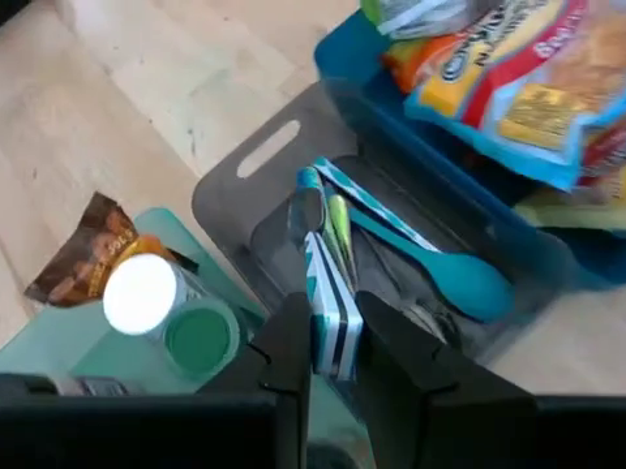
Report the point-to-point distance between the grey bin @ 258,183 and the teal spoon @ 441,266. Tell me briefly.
Close to 5.7 inches.

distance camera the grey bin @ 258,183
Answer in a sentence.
The camera is 12.4 inches from the grey bin @ 258,183.

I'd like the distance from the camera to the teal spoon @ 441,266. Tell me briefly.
11.7 inches from the camera.

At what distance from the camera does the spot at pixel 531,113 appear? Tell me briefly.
Roughly 9.7 inches from the viewpoint.

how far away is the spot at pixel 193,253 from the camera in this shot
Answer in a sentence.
Its depth is about 11.4 inches.

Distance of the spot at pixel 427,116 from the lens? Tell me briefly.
11.8 inches, roughly.

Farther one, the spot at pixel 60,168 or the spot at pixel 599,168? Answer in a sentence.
The spot at pixel 60,168 lies farther out.

